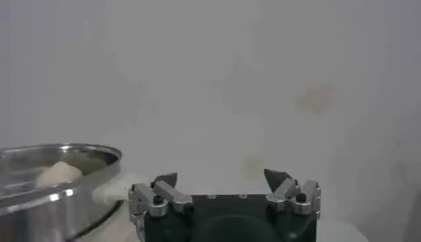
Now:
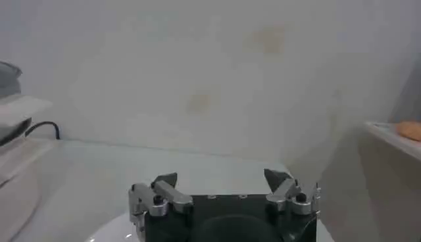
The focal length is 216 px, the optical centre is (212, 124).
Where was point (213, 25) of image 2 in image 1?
[262, 94]
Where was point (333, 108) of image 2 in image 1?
[398, 158]
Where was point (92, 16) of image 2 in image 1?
[162, 100]
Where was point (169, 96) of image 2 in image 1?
[227, 159]
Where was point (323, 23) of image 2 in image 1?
[367, 79]
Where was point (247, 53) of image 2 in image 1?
[296, 114]
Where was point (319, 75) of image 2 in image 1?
[373, 126]
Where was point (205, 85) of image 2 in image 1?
[259, 146]
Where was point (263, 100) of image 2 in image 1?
[318, 156]
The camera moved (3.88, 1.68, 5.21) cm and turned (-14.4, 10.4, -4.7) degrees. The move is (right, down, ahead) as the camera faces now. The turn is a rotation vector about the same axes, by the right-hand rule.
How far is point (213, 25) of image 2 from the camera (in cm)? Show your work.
In image 1: (262, 94)
Lens distortion: small
Without the rotation = (262, 94) rotated by (14.4, -10.4, 4.7) degrees = (228, 40)
Disparity in x = 228 - 213 = 15 px
Pixels from centre = 228 - 212 = 16 px
Depth = (focal length × move right - pixels from centre × move ahead) / disparity = (216 × 3.88 - 16 × 5.21) / 15 = (838.08 - 83.36) / 15 = 754.72 / 15 = 50.3 cm
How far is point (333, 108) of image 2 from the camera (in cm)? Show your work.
In image 1: (398, 158)
Lens distortion: small
Without the rotation = (398, 158) rotated by (14.4, -10.4, 4.7) degrees = (336, 114)
Disparity in y = 114 - 108 = 6 px, too small to triangulate
Depth ≈ 58.4 cm
